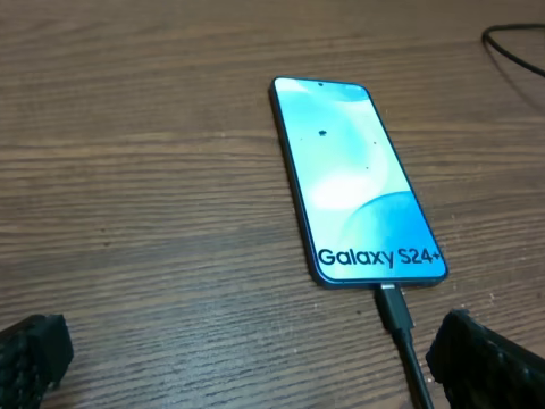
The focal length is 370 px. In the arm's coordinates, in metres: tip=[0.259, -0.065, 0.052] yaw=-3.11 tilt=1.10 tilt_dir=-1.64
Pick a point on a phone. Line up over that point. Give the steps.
Phone: at (369, 243)
Spot straight below the gripper: (201, 384)
Error right in the picture ≈ 0.083 m
Error up in the picture ≈ 0.069 m
Picture right, in the arm's axes = (cos(yaw), sin(yaw)) = (cos(-3.11), sin(-3.11)) = (-1.000, -0.032)
Picture up, in the arm's axes = (-sin(yaw), cos(yaw)) = (0.032, -1.000)
Move = error right · picture right + error up · picture up = 0.083 · (-1.000, -0.032) + 0.069 · (0.032, -1.000) = (-0.081, -0.072) m
New position = tip + move = (0.259, -0.065) + (-0.081, -0.072) = (0.178, -0.137) m
Length of the move = √((-0.081)² + (-0.072)²) = 0.108 m
Lined up before moving (within 0.02 m)? 0.108 ≥ 0.02, so no
